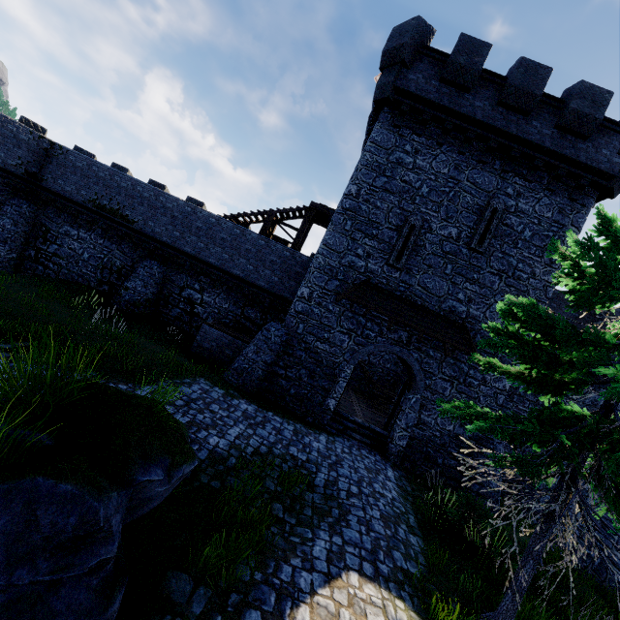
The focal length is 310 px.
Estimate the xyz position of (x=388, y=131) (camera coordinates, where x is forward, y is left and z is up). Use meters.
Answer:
(13.52, -3.44, 7.80)

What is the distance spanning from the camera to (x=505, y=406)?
15820mm

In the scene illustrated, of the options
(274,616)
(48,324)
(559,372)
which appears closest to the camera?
(274,616)

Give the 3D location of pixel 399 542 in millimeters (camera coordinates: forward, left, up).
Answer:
(7207, -2083, -5417)

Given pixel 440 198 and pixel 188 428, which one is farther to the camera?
pixel 440 198

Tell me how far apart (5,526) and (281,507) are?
5349mm

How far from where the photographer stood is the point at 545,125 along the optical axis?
12.7 meters

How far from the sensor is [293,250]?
54.9 ft

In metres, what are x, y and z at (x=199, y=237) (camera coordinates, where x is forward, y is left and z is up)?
(17.02, 6.09, 3.96)

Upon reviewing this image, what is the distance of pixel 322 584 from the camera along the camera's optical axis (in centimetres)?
512

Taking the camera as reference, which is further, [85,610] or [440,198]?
[440,198]

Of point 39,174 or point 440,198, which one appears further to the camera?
point 39,174

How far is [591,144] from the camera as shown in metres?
12.6

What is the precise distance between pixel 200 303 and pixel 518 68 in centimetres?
1793

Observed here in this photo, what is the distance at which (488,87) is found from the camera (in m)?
12.9

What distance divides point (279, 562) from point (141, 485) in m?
3.06

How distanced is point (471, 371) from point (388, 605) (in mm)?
9833

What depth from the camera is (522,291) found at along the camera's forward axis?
1307 cm

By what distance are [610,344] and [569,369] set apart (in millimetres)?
799

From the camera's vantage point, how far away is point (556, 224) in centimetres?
1307

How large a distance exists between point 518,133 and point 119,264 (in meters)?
20.6

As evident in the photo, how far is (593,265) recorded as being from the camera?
541 cm

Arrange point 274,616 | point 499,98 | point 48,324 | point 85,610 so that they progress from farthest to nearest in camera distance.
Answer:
point 499,98, point 48,324, point 274,616, point 85,610
